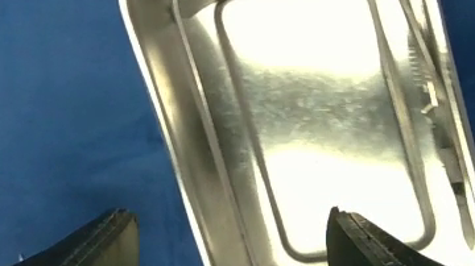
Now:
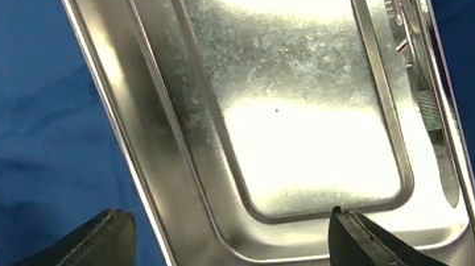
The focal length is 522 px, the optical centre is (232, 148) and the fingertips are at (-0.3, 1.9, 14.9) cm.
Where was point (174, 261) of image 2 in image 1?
out of view
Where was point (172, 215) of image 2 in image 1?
[219, 251]
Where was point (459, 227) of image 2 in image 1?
out of view
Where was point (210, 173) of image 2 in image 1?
[253, 215]
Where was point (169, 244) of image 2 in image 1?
out of view
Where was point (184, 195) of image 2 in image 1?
[228, 234]
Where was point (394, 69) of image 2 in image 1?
[421, 129]
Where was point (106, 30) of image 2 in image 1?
[171, 87]
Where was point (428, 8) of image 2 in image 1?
[453, 80]
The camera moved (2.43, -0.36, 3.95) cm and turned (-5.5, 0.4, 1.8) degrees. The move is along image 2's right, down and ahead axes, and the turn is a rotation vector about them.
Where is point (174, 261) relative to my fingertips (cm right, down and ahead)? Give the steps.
Same point in image 1: out of view, so can't triangulate
Depth: about 28.3 cm
Right of the camera = (x - centre x) * depth / focal length = (174 - 232) * 28.3 / 522 = -3.1 cm
Down from the camera = (y - centre y) * depth / focal length = (261 - 148) * 28.3 / 522 = 6.1 cm
From the fingertips = (right, down, depth) - fingertips = (-3.1, 6.1, 28.3) - (-0.3, 1.9, 14.9) = (-2.8, 4.2, 13.4) cm
Between the fingers? no
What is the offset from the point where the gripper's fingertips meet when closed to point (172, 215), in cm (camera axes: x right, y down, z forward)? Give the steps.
Same point in image 1: (219, 251)
Lens distortion: small
With the camera's turn undone = (219, 251) rotated by (5.5, -0.4, -1.8) degrees = (218, 200)
Parallax in x = 218 - 172 = 46 px
Pixels from centre = 218 - 232 = -14 px
Depth = (focal length * move right - pixels from centre * move ahead) / parallax = (522 * 2.43 - (-14) * 3.95) / 46 = (1268.46 - (-55.3)) / 46 = 1323.76 / 46 = 28.8 cm
Right of the camera = (x - centre x) * depth / focal length = (172 - 232) * 28.8 / 522 = -3.3 cm
Down from the camera = (y - centre y) * depth / focal length = (215 - 148) * 28.8 / 522 = 3.7 cm
From the fingertips = (right, down, depth) - fingertips = (-3.3, 3.7, 28.8) - (-0.3, 1.9, 14.9) = (-3.0, 1.8, 13.9) cm
Between the fingers? no
